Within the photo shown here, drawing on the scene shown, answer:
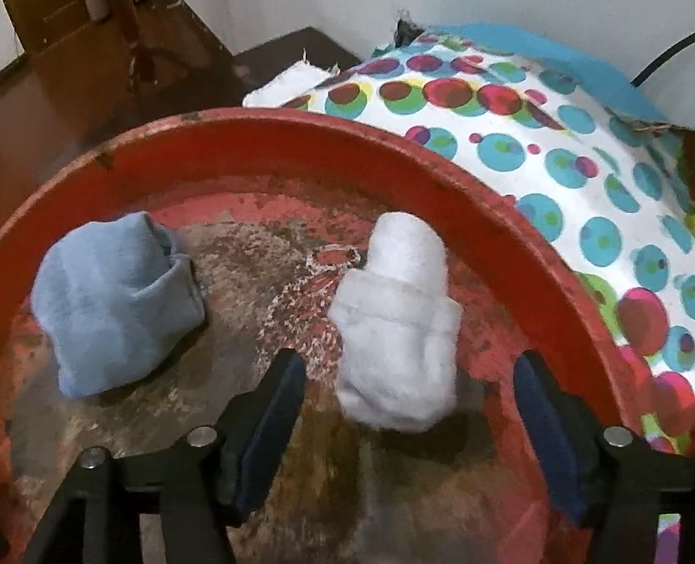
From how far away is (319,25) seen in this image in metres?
0.535

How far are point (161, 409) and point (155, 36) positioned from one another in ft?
6.128

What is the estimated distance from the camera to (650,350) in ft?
0.482

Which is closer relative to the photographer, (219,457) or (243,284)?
(219,457)

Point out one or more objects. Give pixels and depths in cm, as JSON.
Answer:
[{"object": "worn red round tray", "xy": [476, 196], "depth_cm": 14.6}, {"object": "dotted tablecloth", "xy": [607, 176], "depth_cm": 16.8}, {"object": "rolled white sock", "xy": [398, 326], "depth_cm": 12.2}, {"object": "rolled light-blue sock", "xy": [113, 307], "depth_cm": 13.3}]

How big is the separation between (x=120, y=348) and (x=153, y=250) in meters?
0.040

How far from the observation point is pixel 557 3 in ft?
0.684

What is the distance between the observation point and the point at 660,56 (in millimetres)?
161

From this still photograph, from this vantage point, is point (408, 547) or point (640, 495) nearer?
point (640, 495)

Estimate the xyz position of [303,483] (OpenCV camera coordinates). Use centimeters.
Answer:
(-1.9, 7.6, 13.9)

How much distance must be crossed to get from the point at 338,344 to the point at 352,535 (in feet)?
0.253

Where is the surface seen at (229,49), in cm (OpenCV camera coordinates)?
(-41.7, -74.5, 112.6)

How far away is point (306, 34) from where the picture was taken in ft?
1.740

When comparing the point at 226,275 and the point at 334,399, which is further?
the point at 226,275

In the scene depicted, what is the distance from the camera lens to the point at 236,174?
0.200m

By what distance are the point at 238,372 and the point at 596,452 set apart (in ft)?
0.441

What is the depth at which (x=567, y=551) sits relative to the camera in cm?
11.0

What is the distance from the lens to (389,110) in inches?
7.85
